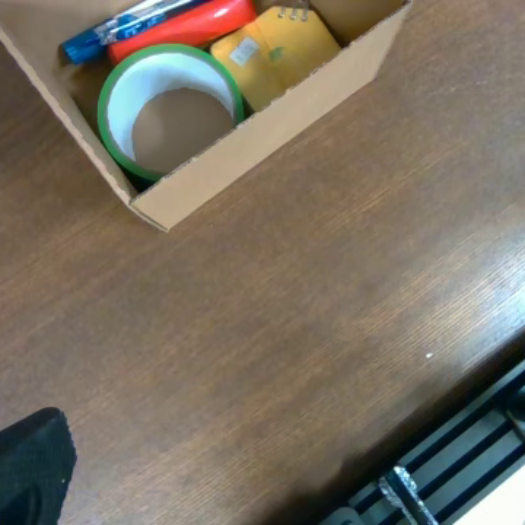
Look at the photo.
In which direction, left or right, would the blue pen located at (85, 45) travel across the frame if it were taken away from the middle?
Left

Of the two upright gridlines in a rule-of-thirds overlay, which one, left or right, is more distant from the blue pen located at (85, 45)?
Right

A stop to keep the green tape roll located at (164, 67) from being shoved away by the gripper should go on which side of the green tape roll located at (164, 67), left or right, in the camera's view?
Left

